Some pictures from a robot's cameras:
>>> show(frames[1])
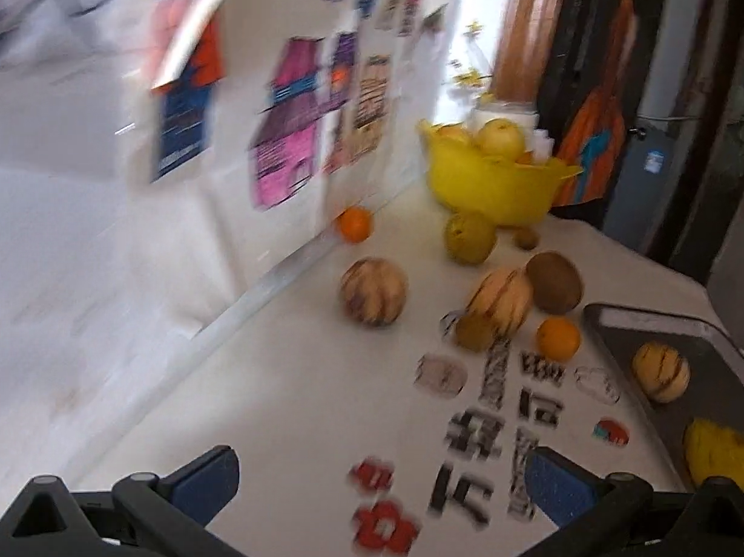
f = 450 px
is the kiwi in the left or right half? right
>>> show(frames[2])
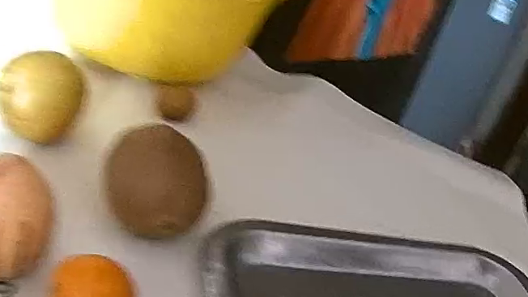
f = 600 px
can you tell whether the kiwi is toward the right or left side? left
